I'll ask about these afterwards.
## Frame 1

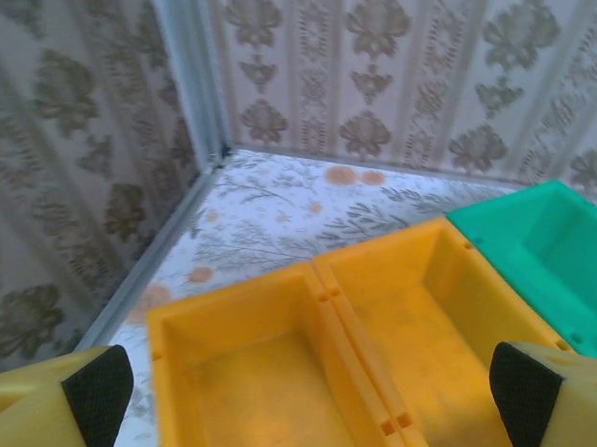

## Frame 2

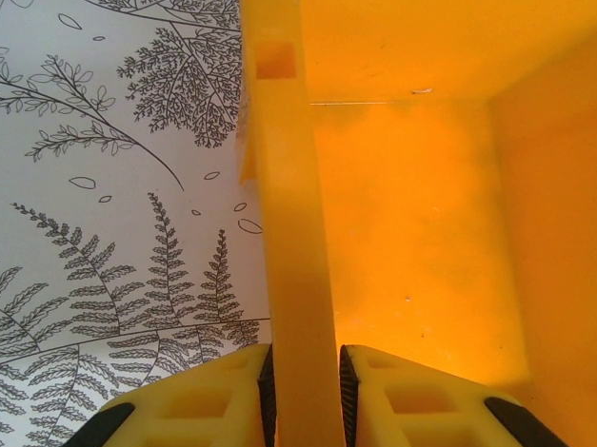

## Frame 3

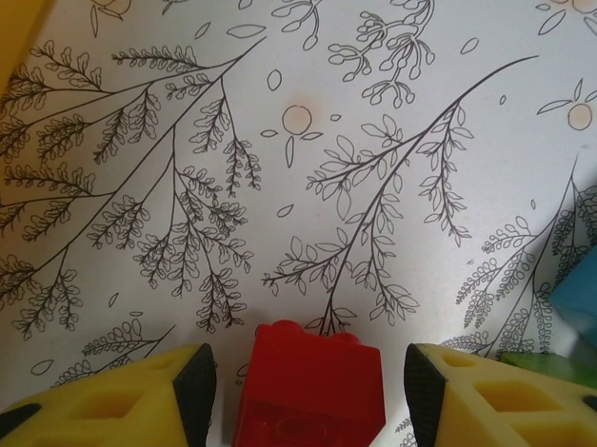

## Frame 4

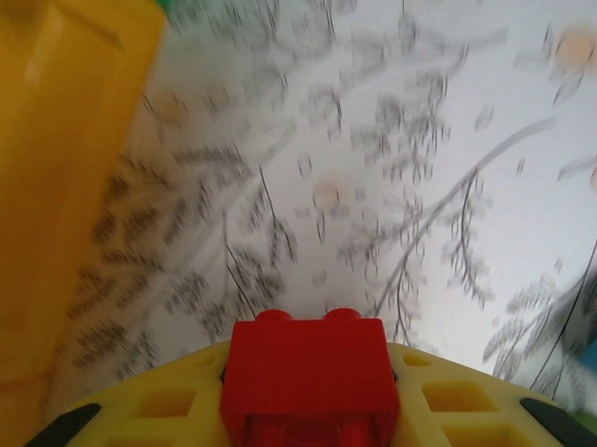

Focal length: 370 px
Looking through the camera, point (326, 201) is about 5.1 in away.
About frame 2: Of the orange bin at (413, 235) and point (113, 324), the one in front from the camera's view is point (113, 324).
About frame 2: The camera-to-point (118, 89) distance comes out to 5.3 in.
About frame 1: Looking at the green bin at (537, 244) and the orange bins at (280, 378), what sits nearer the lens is the orange bins.
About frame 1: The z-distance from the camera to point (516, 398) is 3.2 in.
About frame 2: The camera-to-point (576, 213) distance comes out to 5.0 in.
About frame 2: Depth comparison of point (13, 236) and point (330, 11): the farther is point (13, 236).
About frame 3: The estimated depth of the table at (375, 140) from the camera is 4.5 in.
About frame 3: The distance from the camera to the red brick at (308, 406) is 3.2 in.
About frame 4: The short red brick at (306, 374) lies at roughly 2.9 in from the camera.
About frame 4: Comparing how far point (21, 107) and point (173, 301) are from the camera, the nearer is point (21, 107).
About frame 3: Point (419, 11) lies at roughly 4.5 in from the camera.
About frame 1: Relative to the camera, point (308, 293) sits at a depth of 10.4 in.
